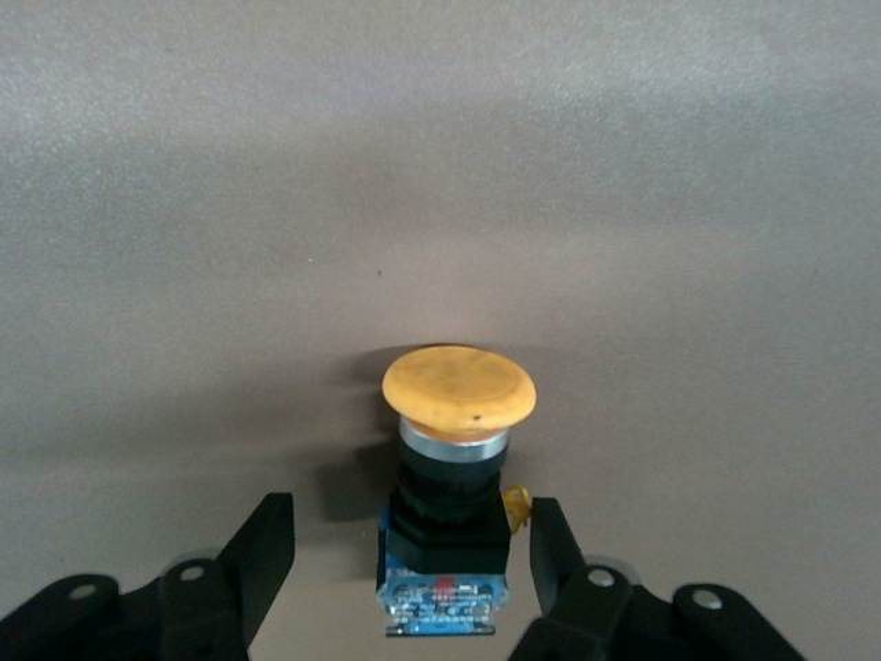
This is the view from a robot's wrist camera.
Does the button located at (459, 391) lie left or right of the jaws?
right

